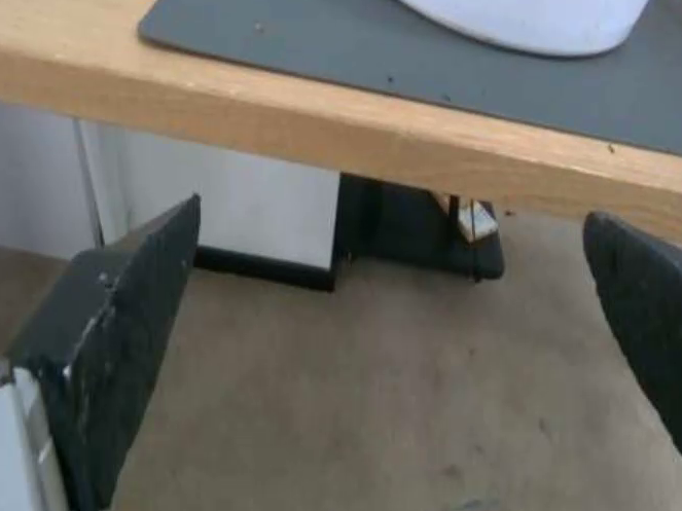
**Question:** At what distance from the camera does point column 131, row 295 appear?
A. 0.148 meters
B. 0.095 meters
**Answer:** B

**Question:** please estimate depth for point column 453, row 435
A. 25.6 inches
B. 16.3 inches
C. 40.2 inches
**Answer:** C

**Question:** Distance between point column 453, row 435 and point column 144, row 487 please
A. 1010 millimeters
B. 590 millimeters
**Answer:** B

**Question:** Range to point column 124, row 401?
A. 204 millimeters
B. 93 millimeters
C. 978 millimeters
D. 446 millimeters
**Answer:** B

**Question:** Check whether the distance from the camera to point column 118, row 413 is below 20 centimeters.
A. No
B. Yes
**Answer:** B

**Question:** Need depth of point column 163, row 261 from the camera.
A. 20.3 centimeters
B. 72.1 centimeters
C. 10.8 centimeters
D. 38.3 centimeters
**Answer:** C

